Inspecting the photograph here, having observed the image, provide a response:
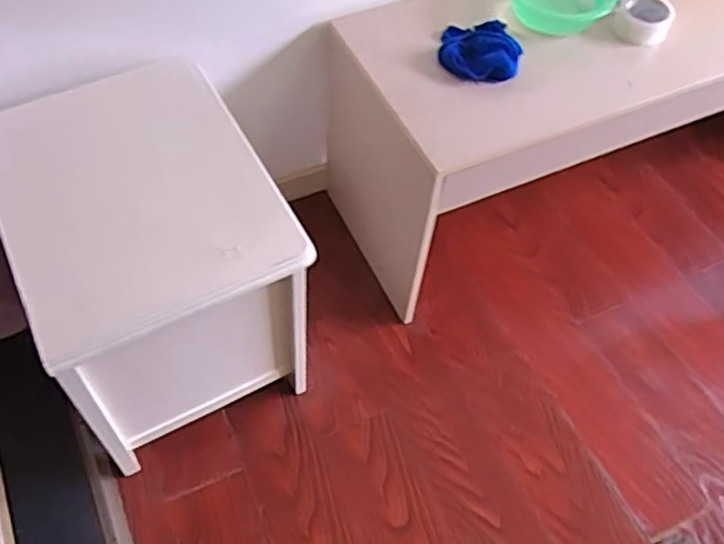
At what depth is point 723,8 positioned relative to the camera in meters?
1.365

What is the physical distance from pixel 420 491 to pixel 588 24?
2.948 ft

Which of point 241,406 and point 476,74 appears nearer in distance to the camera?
point 476,74

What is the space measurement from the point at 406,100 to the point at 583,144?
31.5 cm

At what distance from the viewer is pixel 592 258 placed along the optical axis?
156.4 cm

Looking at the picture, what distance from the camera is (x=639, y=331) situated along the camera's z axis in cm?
147.9

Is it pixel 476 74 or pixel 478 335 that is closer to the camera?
pixel 476 74

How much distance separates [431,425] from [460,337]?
0.667 feet

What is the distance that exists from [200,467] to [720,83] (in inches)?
45.69

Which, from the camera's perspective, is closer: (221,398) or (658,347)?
(221,398)

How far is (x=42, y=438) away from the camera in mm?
1181

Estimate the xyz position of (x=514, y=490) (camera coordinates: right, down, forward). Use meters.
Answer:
(0.268, 0.386, 1.241)

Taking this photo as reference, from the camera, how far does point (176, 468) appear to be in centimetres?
123.1

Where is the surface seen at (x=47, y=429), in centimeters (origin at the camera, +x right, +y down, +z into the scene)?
(-55.4, 27.5, 118.6)

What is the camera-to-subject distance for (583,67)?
1260 mm

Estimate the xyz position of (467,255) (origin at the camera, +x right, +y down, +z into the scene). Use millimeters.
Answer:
(225, -39, 1482)

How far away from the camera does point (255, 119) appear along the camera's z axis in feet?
4.569

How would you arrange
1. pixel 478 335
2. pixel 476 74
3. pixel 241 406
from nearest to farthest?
pixel 476 74
pixel 241 406
pixel 478 335

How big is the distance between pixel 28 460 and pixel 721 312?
141.9 cm

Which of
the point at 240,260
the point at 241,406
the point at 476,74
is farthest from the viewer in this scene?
the point at 241,406

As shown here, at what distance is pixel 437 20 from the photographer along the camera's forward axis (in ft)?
4.125

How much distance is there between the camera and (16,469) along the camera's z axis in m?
1.171

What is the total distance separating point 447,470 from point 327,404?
250 millimetres
